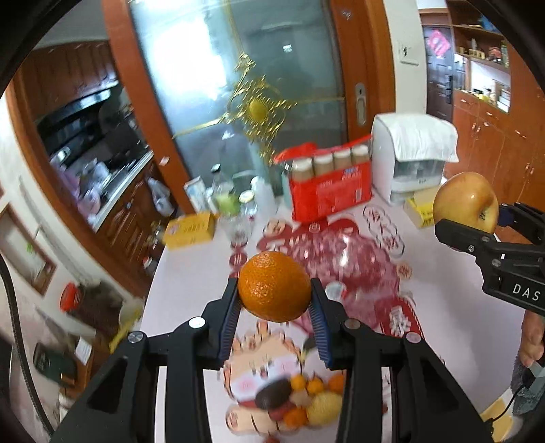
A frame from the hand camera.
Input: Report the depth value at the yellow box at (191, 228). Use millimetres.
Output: 680 millimetres.
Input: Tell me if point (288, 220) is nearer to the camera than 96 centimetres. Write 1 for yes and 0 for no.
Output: 1
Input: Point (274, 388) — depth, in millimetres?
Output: 304 millimetres.
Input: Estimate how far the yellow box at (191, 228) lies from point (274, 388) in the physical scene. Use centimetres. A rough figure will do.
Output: 55 centimetres.
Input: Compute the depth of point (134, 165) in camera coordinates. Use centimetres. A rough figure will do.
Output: 162 centimetres.
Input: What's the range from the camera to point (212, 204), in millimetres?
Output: 712 millimetres.
